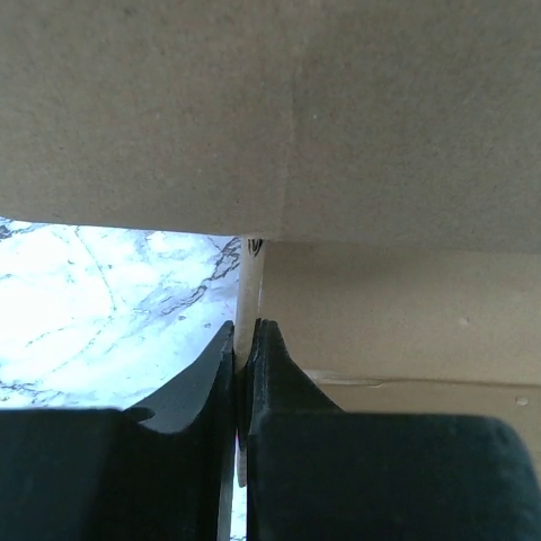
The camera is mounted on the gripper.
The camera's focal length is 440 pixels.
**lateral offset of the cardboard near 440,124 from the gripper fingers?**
Right by 3.0cm.

